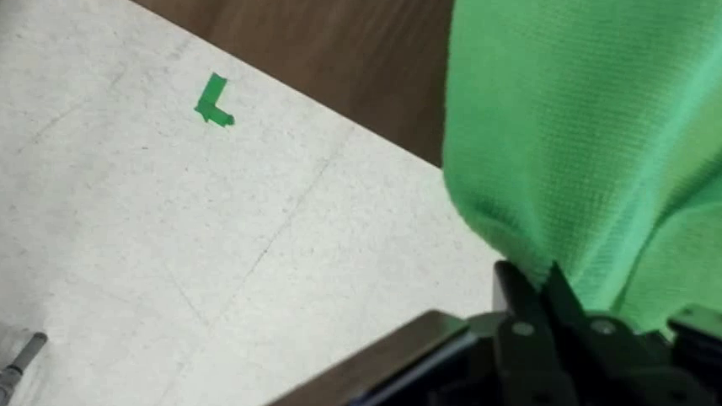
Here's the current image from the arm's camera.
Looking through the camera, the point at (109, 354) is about 127.6 centimetres away.
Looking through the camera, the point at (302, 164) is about 105.3 centimetres away.
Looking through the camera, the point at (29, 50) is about 99.7 centimetres away.
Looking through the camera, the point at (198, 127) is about 103.6 centimetres away.
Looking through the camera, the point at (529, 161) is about 16.3 centimetres away.
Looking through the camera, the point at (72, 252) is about 116.5 centimetres away.
